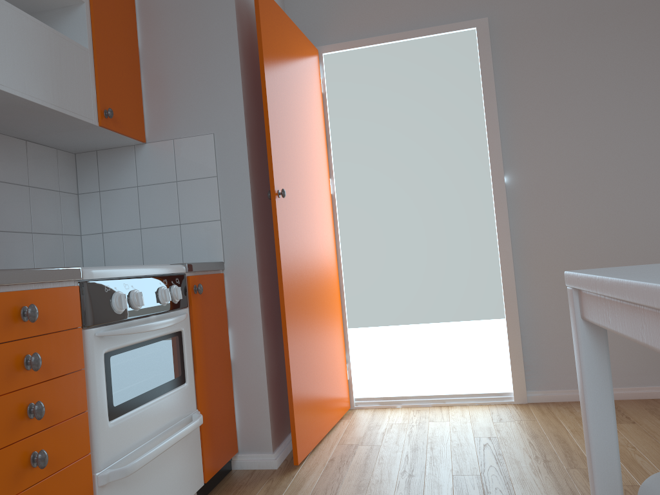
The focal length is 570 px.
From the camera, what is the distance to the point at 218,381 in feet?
7.36

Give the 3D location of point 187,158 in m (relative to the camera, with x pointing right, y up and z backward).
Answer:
(-0.54, 0.36, -2.46)

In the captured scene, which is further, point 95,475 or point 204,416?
point 204,416

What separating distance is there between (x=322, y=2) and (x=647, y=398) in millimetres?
2737

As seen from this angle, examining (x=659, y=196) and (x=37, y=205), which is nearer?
(x=37, y=205)

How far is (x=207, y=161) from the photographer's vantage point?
2.44 metres

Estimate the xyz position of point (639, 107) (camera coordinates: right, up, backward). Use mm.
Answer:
(1669, 683, -2917)

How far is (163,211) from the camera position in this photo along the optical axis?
2479mm

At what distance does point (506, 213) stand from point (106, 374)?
222 centimetres

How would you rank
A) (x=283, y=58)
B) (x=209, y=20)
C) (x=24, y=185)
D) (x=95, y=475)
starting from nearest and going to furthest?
(x=95, y=475), (x=24, y=185), (x=209, y=20), (x=283, y=58)

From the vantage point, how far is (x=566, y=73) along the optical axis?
3.00 meters

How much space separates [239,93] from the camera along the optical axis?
2.42 meters

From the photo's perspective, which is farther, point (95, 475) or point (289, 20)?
point (289, 20)

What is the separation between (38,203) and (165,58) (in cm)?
82

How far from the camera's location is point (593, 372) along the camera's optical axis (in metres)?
0.84

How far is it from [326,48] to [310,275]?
1377mm

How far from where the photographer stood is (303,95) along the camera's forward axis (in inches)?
114

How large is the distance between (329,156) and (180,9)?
1.13 metres

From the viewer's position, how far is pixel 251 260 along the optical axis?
2.39m

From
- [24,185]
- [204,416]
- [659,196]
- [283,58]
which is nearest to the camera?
[204,416]

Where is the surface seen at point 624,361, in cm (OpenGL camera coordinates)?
(158, -61, -291)

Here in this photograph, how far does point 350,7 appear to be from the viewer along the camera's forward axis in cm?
326

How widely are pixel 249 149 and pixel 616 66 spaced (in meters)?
1.97
